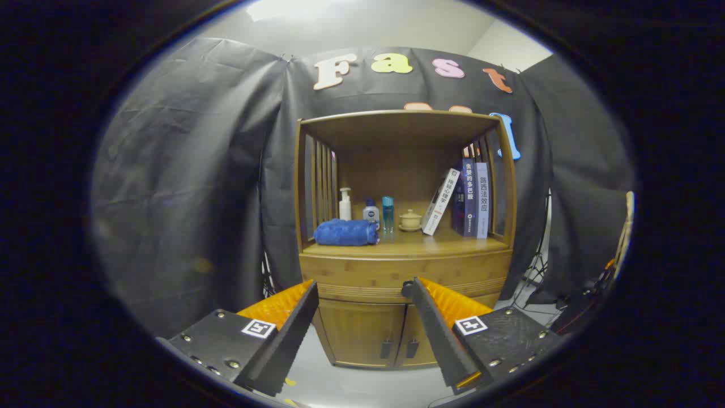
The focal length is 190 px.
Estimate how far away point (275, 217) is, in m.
0.794
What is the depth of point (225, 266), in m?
0.570
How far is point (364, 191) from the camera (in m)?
0.774
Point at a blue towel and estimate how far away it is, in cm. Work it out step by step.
Location: (336, 233)
Edge pixels: (315, 232), (377, 232)
Apparent span = 377 - 315 = 62 px
True span: about 16.9 cm
Distance from the camera = focal length * true span / apparent span = 190 * 16.9 / 62 = 51.8 cm
